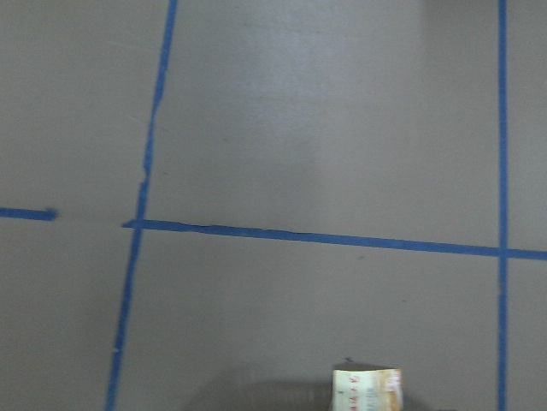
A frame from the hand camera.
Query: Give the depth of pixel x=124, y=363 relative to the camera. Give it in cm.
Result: From the viewpoint of this photo, pixel x=124, y=363 is 40.2 cm away.
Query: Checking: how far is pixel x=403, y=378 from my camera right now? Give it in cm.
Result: The camera sees pixel x=403, y=378 at a depth of 41.3 cm.
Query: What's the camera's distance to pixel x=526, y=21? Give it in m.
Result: The z-distance from the camera to pixel x=526, y=21 is 0.486 m.
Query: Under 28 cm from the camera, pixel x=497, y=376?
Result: No.
